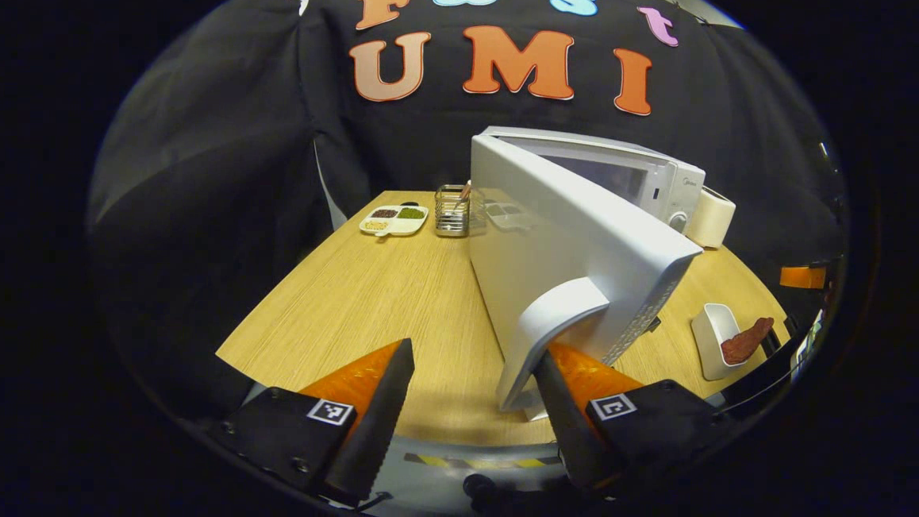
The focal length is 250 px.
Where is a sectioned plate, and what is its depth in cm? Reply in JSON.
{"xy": [394, 219], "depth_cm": 67.8}
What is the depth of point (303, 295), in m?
0.402
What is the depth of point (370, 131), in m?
0.927
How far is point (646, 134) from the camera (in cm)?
72.3
